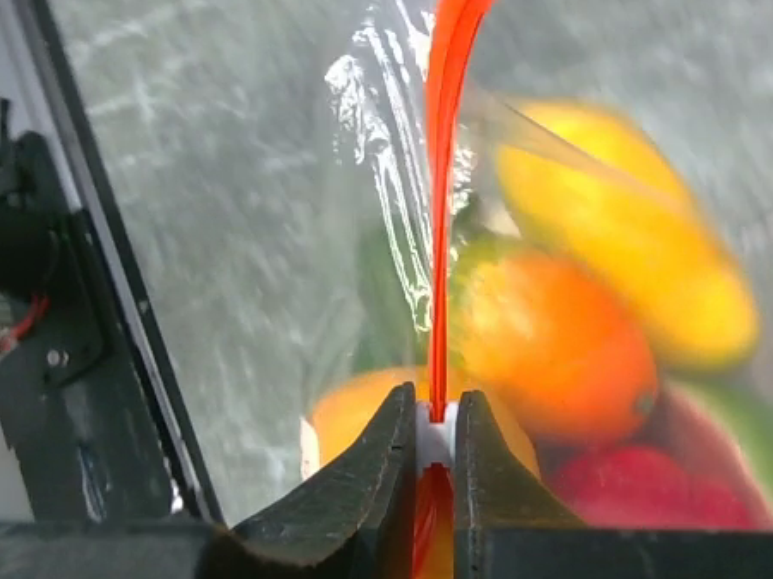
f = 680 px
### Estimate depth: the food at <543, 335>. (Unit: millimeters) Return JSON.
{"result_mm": 183}

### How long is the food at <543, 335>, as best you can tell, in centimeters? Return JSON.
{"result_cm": 6.9}

